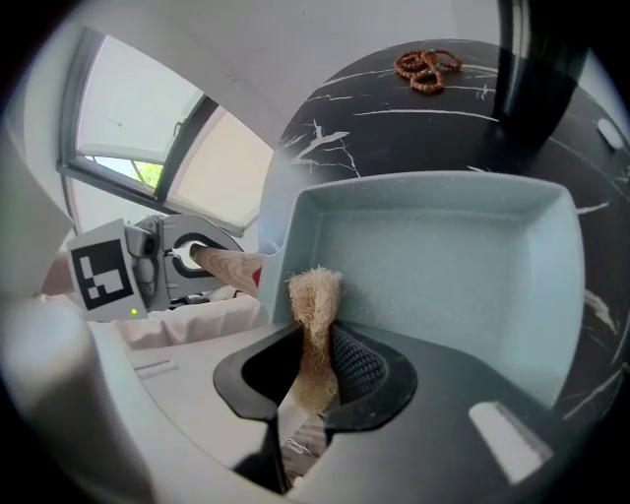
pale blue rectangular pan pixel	(442, 265)
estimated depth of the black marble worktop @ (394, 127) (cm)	12.6
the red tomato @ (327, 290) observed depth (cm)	No red tomato visible.
